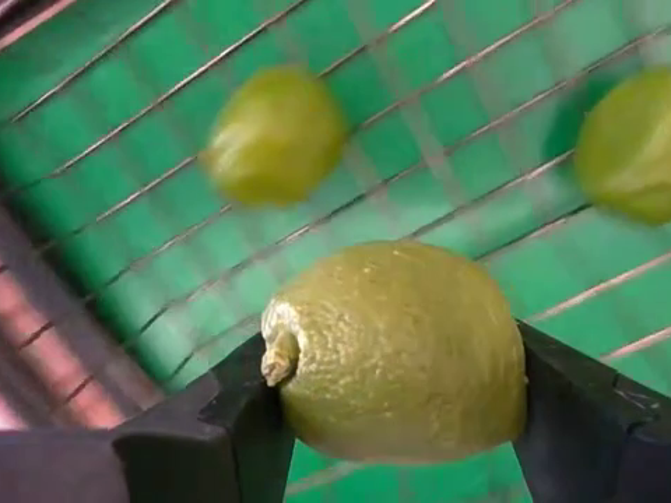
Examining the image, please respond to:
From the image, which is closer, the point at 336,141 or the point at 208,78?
the point at 336,141

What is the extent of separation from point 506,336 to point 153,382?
0.214m

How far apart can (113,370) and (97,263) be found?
5.7 cm

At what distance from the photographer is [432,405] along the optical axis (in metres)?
0.074

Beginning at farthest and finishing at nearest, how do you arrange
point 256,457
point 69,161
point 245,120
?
1. point 69,161
2. point 245,120
3. point 256,457

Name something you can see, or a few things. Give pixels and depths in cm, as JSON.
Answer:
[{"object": "yellow-green lime", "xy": [394, 351], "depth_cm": 7.5}]

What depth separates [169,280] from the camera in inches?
8.75

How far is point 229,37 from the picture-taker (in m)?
0.181

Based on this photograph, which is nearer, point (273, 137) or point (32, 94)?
point (273, 137)

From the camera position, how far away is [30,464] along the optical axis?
36 mm

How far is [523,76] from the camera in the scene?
0.573 feet

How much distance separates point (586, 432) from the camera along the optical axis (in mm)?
66

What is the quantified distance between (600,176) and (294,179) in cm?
10.5

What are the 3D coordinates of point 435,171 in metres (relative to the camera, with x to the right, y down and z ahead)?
(0.043, -0.034, 0.190)

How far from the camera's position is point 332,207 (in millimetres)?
202

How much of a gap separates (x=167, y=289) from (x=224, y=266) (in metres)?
0.032

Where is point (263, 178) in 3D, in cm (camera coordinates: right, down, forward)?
(-2.3, -2.4, 15.1)

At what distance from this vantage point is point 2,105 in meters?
0.200
